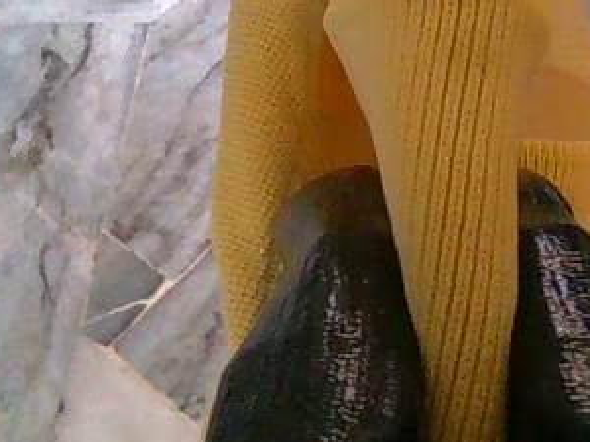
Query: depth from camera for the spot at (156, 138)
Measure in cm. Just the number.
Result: 95.3
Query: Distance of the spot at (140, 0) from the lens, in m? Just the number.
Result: 1.062
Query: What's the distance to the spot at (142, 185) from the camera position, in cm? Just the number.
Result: 92.2
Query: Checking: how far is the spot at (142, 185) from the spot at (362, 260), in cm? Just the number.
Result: 87.8
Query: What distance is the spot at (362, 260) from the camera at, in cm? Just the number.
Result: 6.4
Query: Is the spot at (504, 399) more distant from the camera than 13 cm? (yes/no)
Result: no
